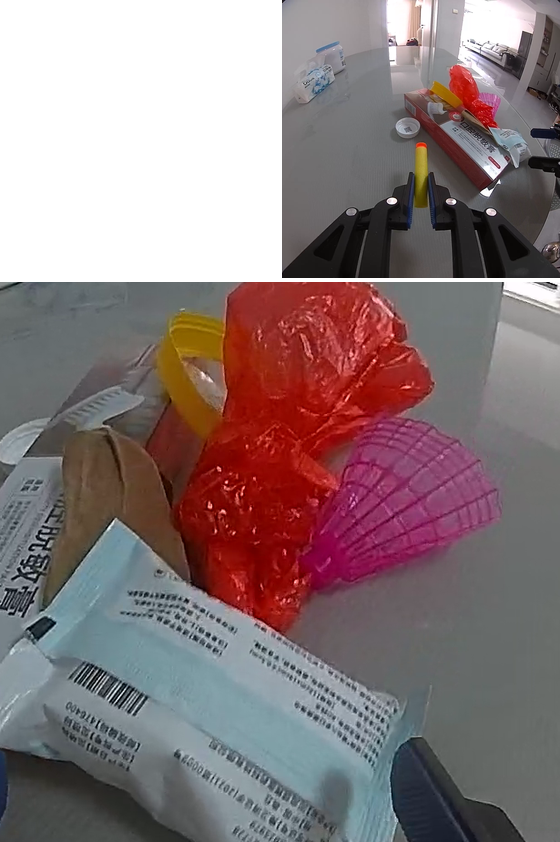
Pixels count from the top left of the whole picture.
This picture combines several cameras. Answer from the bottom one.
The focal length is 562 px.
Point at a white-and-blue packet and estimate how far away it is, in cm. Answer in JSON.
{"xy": [197, 712], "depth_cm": 12.8}
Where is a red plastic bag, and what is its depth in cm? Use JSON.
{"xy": [315, 356], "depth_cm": 18.1}
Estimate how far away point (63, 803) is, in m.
0.161
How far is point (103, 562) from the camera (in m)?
0.162
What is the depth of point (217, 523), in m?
0.181
